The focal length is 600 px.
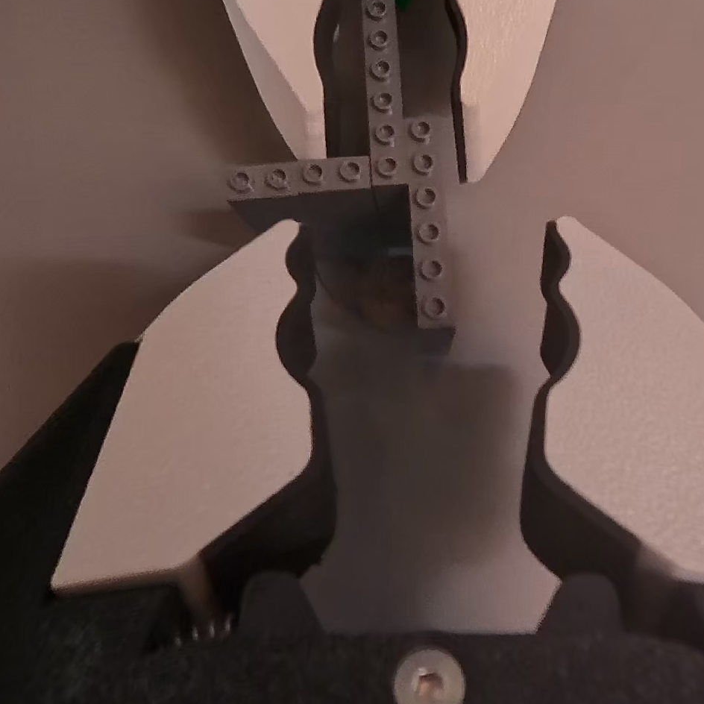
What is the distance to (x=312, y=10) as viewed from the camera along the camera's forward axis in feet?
0.40

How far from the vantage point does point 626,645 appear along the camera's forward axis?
0.176 feet

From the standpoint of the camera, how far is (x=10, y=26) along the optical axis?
216 millimetres

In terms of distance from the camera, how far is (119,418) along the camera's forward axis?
8.5cm

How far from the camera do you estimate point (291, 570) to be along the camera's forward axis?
0.08m

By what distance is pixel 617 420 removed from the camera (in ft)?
0.25

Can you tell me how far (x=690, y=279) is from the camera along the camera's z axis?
0.17m

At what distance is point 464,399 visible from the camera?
18.0cm

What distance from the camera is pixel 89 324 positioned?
19.9 centimetres
